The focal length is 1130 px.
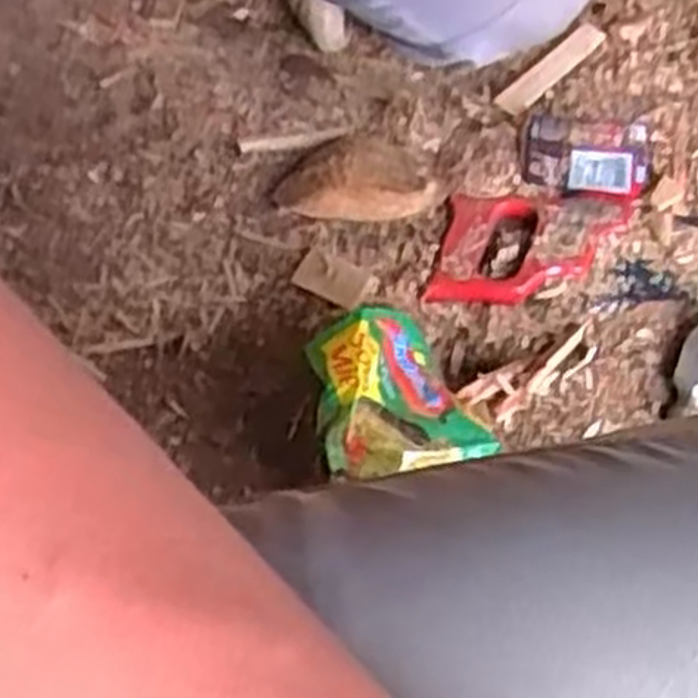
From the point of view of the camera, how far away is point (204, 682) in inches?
7.89

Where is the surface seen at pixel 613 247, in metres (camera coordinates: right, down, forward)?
(0.184, -0.070, 0.779)

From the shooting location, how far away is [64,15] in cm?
98.2

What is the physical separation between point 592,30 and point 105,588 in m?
0.802

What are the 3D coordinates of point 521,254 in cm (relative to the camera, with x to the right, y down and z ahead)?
(12.1, -6.5, 78.7)

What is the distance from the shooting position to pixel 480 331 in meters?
0.770

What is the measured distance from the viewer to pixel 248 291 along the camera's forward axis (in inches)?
31.38

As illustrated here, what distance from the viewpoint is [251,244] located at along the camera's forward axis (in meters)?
0.817

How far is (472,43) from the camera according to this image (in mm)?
798

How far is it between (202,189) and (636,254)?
0.314 m

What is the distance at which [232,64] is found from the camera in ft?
3.058

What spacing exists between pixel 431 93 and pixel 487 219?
147 millimetres

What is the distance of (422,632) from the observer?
242 mm

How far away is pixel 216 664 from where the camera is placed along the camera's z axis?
0.665 ft

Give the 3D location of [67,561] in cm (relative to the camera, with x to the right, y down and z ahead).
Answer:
(-5.0, 3.9, 21.0)
